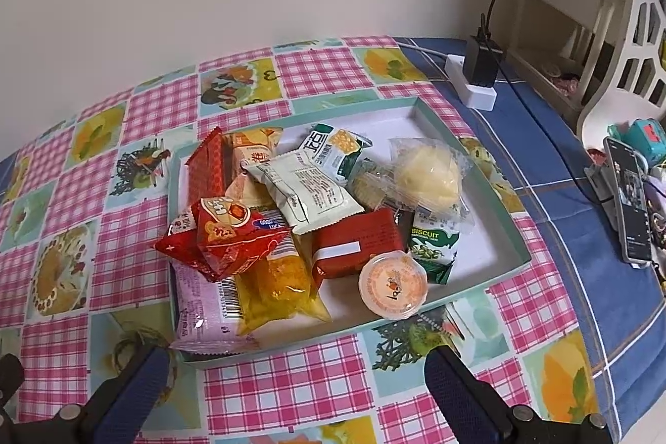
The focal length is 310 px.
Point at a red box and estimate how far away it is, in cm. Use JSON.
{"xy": [354, 243], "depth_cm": 22.8}
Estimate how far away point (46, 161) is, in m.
0.412
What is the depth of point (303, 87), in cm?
39.1
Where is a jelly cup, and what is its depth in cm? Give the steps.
Position in the image: (393, 286)
Edge pixels: (368, 261), (418, 311)
Apparent size = sqrt((418 - 368)**2 + (311 - 261)**2) = 71 px
Physical size ~ 4.9 cm
Distance from the camera = focal length * physical size / apparent size = 310 * 4.9 / 71 = 21.4 cm
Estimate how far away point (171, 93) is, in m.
0.418
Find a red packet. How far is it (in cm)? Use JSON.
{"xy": [223, 238], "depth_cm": 18.1}
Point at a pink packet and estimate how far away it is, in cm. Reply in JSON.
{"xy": [202, 308], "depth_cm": 20.6}
